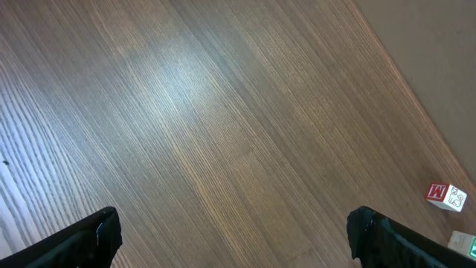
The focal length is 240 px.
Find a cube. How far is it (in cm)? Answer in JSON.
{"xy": [445, 196], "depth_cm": 34.8}
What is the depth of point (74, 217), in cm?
31.5
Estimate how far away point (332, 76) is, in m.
0.38
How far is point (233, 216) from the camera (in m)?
0.34
